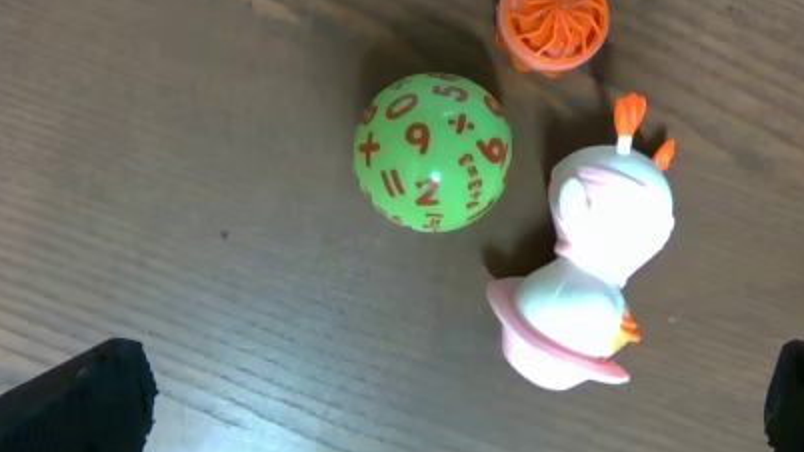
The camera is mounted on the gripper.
If you guide a person sharing the camera's view toward the small orange round toy at pixel (553, 7) by clock directions, with 12 straight ahead, is it closer to 9 o'clock or 3 o'clock? Answer in JSON. -> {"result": "3 o'clock"}
Between saying the small orange round toy at pixel (553, 7) is on the photo's right and saying it is on the photo's left, which is accurate, the second or the first? Answer in JSON. -> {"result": "the first"}
